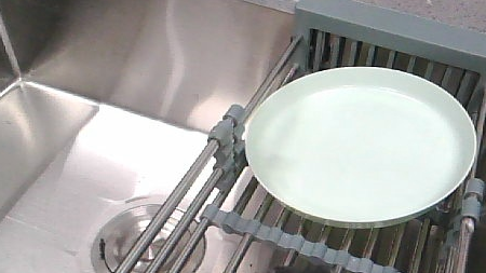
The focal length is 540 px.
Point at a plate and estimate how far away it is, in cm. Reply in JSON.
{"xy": [355, 146], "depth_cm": 42.9}
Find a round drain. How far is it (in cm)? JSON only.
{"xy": [116, 237], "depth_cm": 50.9}
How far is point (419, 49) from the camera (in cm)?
45.8
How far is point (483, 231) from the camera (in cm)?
34.0
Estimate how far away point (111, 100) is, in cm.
63.1
